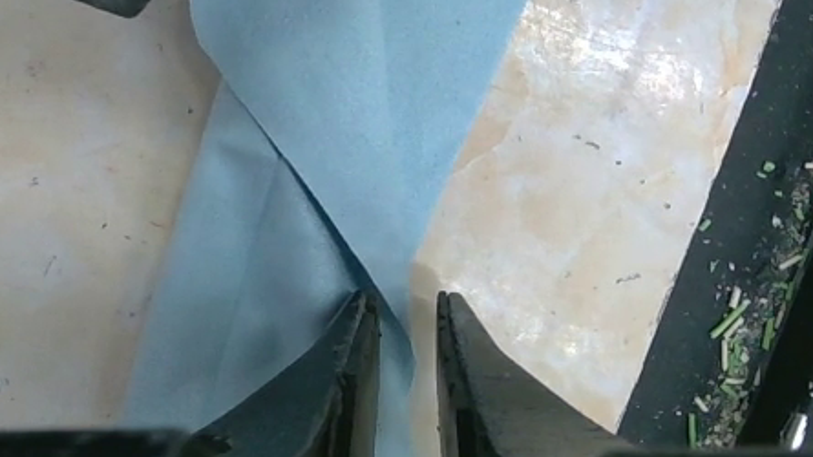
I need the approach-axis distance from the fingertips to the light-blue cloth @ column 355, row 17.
around 42 millimeters

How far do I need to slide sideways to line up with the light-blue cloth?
11 millimeters left

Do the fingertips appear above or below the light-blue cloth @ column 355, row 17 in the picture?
below

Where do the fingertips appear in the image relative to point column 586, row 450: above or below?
above

